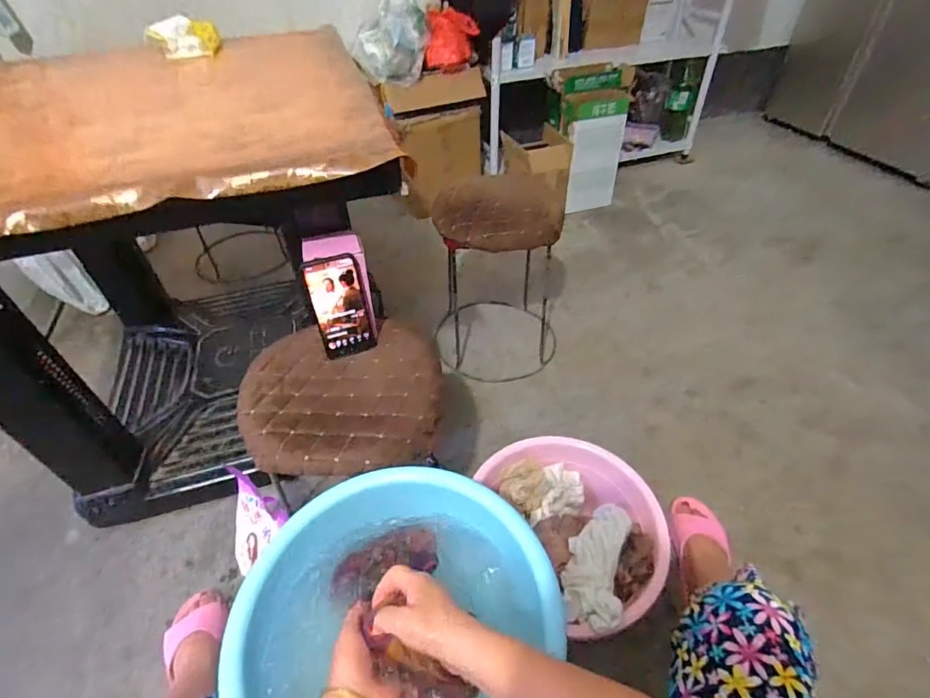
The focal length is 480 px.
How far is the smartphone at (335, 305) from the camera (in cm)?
70.3
